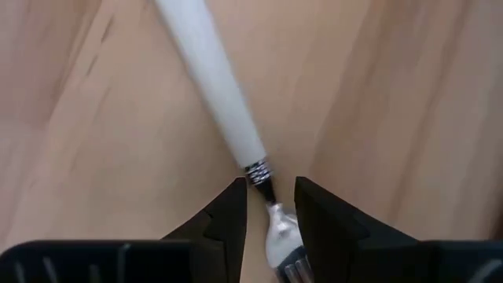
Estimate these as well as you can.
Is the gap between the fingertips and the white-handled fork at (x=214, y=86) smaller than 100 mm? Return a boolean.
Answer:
true
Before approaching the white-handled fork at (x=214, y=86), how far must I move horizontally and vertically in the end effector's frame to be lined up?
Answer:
left by 25 mm / up by 40 mm
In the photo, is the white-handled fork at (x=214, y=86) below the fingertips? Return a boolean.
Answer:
false
